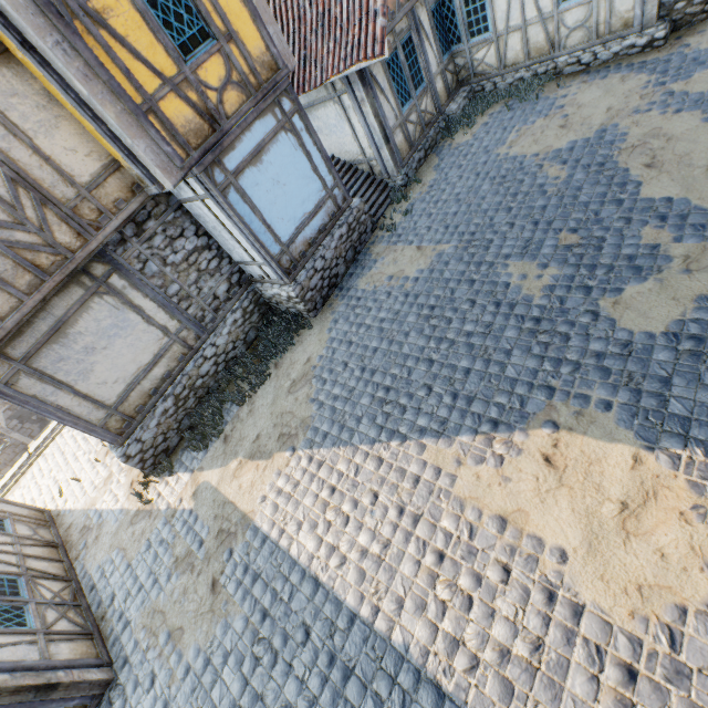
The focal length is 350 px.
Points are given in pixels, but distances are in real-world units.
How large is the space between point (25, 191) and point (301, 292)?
494cm

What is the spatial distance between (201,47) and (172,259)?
3915 millimetres

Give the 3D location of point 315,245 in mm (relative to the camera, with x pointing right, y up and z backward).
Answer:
(-943, 2691, -8742)

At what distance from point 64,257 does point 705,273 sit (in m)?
10.1

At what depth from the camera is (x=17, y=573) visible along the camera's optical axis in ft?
21.8

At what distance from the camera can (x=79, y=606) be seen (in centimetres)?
680

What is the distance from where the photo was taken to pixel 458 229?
830 cm

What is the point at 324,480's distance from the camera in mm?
6109

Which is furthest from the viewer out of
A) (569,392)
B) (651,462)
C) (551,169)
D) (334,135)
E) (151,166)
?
(334,135)

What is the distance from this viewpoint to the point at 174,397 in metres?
8.26

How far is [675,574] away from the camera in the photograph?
3.60 metres

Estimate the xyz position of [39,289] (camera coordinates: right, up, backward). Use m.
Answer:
(-5.18, 1.07, -5.83)

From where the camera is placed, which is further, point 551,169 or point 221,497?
point 551,169

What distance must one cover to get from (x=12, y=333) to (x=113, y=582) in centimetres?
507

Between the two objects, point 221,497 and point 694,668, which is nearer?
point 694,668

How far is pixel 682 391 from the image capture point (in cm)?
446

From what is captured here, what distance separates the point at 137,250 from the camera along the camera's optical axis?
732cm

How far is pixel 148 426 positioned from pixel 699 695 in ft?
30.1

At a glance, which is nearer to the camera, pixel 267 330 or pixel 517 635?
pixel 517 635

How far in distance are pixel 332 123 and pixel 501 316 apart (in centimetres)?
756

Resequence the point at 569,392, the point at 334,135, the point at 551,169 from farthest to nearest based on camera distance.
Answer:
the point at 334,135, the point at 551,169, the point at 569,392

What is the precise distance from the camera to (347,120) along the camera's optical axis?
9555 mm

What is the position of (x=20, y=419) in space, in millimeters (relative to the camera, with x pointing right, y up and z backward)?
(-16547, -3266, -17562)
